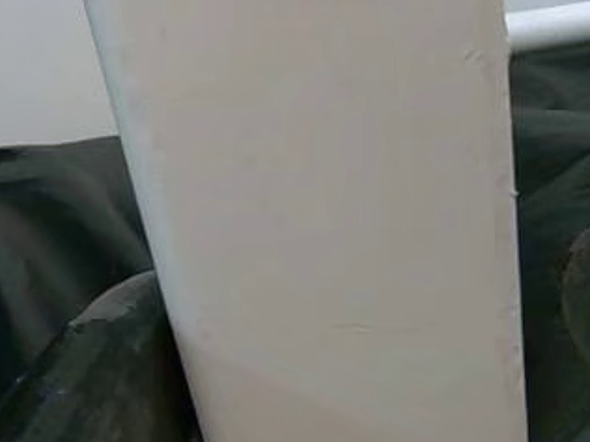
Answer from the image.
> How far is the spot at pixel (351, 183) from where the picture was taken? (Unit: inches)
2.9 in
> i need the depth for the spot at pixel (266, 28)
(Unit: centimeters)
6.7 cm
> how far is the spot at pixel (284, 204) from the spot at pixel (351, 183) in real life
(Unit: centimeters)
0.7 cm
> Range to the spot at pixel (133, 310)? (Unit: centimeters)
8.4 cm
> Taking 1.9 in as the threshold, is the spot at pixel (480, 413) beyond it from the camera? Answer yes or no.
yes
